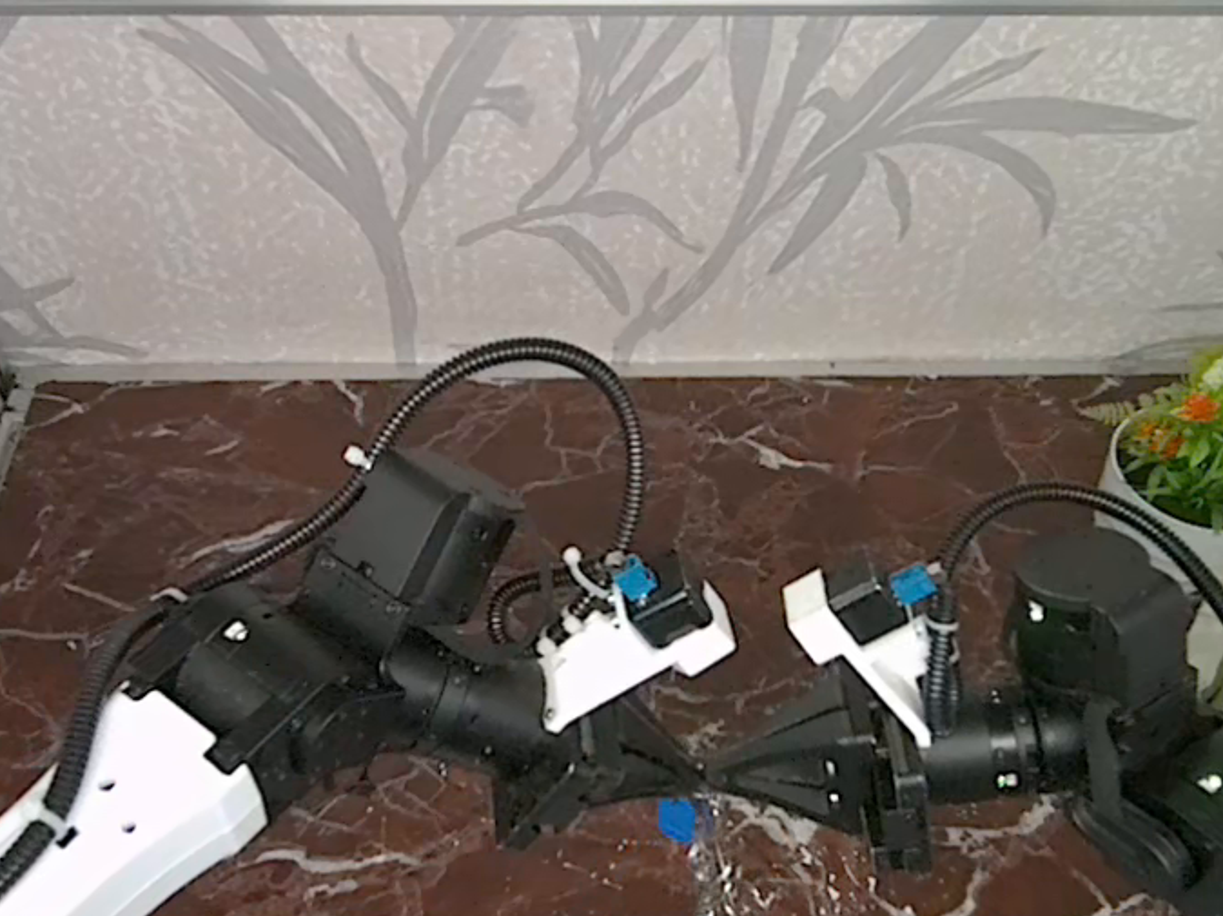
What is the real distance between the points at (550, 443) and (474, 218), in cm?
20.8
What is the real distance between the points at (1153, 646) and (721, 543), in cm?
56.9
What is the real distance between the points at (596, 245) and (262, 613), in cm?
73.0
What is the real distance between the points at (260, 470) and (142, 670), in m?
0.690
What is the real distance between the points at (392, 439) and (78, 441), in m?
0.731
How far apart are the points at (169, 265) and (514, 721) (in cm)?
74.9
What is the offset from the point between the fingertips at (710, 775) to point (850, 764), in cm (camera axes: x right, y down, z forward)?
6.1, -1.3, -3.9
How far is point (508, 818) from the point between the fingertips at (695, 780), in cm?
10.7
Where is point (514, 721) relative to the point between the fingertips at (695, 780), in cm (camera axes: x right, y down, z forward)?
-8.8, -4.1, -6.8
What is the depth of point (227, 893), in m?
0.923
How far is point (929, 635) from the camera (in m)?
0.609
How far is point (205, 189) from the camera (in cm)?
113.0
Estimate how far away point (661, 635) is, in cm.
58.2
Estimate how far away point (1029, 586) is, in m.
0.584
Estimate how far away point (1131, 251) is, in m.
1.193
